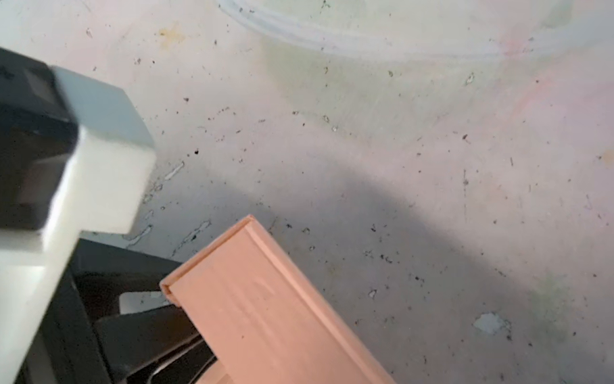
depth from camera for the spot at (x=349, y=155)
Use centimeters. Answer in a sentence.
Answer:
The distance from the camera to the spot at (x=349, y=155) is 28.7 cm.
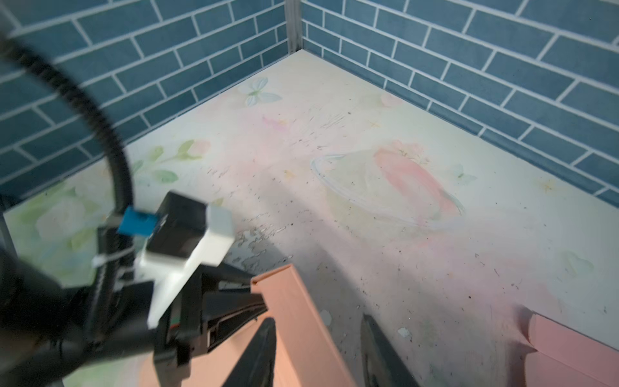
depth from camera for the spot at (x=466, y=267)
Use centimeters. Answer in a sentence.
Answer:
The distance from the camera to the spot at (x=466, y=267) is 32.1 cm.
